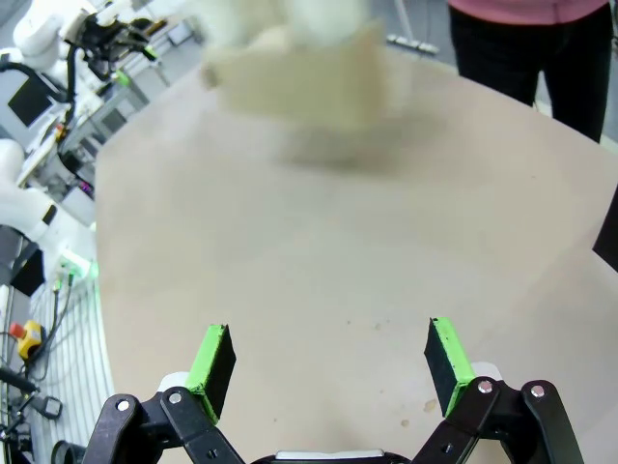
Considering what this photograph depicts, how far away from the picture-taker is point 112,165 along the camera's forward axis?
0.730 meters

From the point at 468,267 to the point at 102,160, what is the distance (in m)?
0.876

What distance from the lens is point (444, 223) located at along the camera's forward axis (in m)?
0.308

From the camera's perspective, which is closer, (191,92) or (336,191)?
(336,191)

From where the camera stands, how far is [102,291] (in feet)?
1.546

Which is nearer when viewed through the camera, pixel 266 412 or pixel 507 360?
pixel 507 360

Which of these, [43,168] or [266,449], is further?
[43,168]

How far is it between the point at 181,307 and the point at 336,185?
0.742 feet

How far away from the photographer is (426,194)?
333 mm

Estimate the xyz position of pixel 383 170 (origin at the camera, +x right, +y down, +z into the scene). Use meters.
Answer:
(0.081, -0.076, 0.373)

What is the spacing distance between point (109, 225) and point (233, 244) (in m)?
0.324

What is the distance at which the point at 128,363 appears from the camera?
36.8cm

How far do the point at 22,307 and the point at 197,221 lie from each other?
8.285ft

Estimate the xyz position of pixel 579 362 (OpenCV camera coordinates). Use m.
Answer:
(0.200, 0.090, 0.193)

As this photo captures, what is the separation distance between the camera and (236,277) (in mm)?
373

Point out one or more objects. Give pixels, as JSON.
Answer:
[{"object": "carrier", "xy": [303, 75]}]

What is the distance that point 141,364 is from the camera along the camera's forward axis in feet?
1.177

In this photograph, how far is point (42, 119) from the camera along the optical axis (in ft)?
7.660
